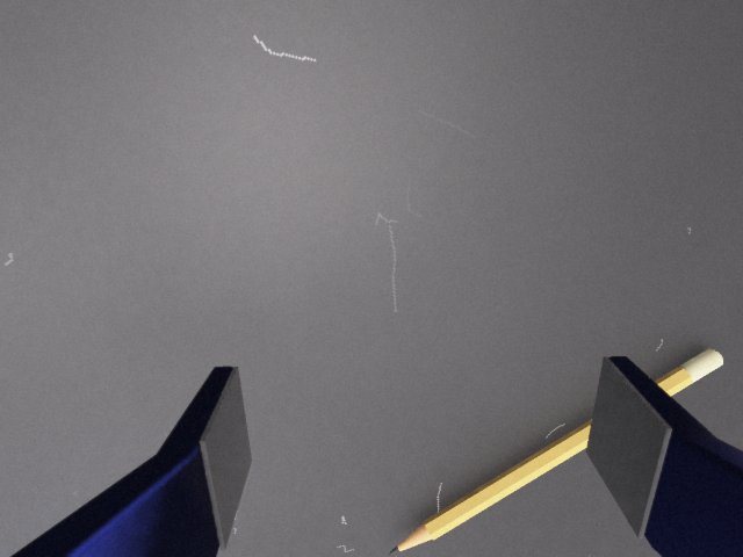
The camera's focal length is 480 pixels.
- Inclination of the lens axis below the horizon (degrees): 63 degrees
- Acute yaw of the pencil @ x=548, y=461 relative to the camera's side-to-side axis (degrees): 27 degrees
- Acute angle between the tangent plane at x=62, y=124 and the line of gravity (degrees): 90 degrees
